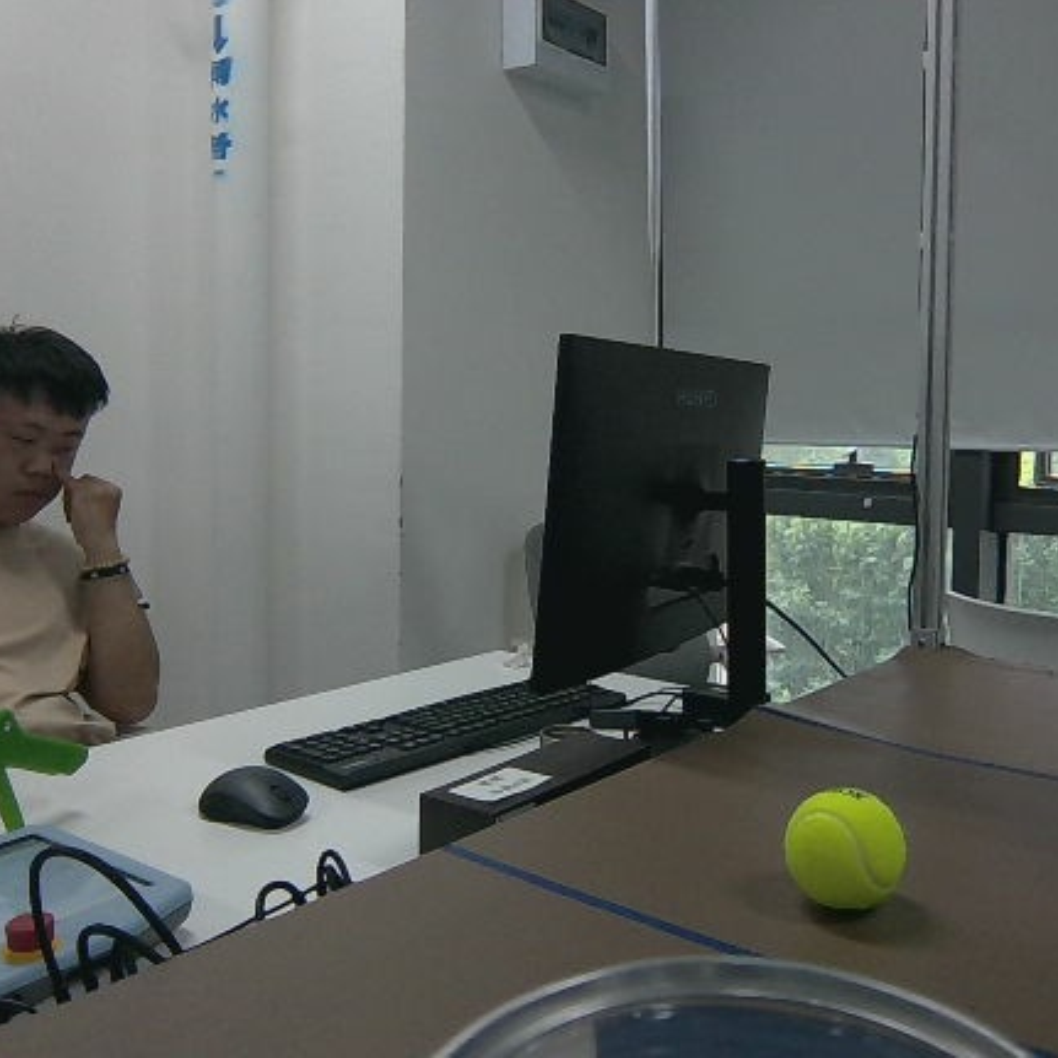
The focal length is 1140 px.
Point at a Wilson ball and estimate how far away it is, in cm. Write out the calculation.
Position in the image: (845, 843)
Opposite edges: (784, 849), (907, 849)
Apparent size = 907 - 784 = 123 px
Physical size ≈ 6.9 cm
Distance = focal length × physical size / apparent size = 1140 × 6.9 / 123 = 64.0 cm
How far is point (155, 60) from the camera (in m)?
2.568
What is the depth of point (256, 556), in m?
2.562
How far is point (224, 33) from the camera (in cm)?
249.8
